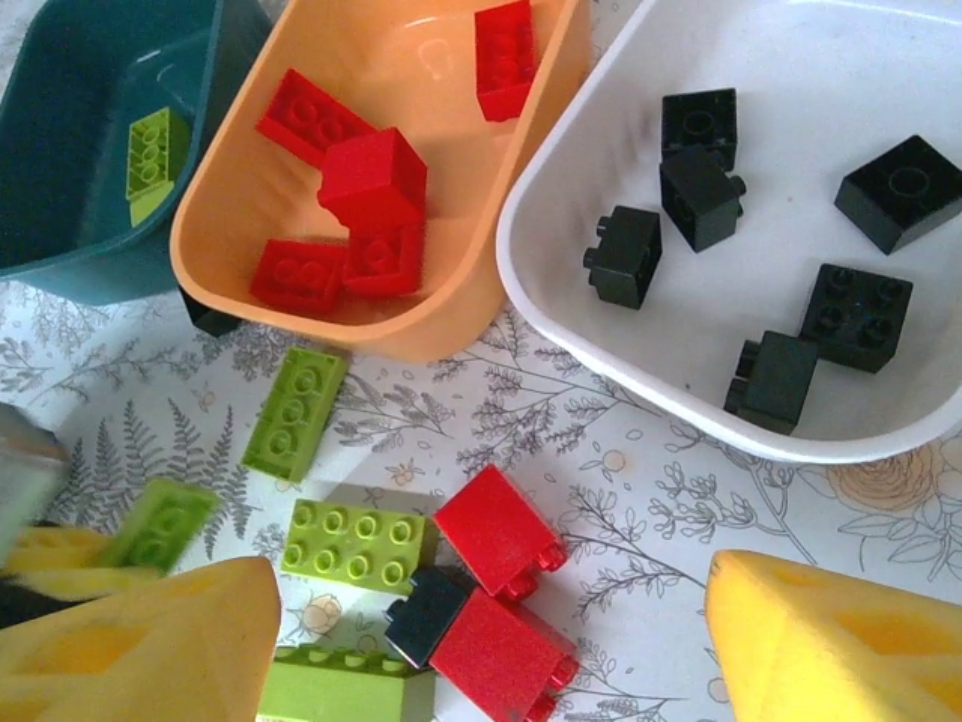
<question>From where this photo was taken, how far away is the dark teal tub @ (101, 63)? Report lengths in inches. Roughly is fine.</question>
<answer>17 inches</answer>
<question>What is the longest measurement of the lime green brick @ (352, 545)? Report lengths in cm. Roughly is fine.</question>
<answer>7 centimetres</answer>
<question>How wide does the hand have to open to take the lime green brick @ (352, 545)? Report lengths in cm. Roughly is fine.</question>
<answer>3 centimetres</answer>
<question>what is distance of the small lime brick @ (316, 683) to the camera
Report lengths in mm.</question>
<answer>218 millimetres</answer>
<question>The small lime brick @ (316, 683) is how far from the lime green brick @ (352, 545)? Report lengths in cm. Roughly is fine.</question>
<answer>5 centimetres</answer>
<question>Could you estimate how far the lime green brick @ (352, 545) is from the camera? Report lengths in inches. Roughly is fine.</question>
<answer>10 inches</answer>
